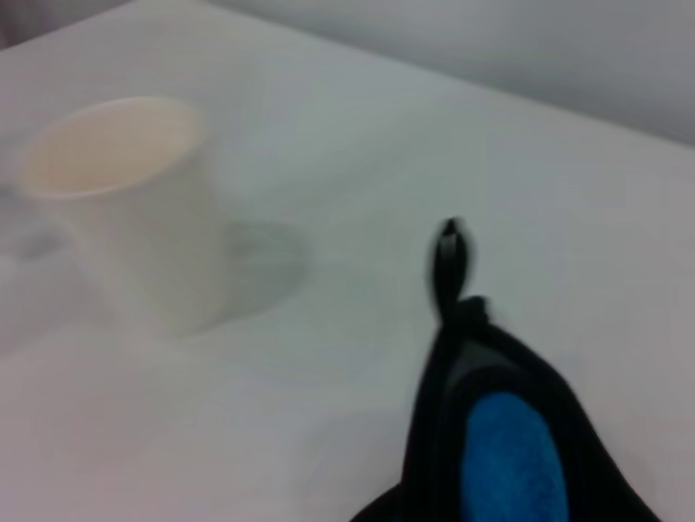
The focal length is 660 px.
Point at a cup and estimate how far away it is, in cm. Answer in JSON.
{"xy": [114, 171], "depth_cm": 30.0}
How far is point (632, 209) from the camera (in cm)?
35.9
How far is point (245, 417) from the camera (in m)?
0.284
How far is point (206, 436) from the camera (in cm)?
27.8
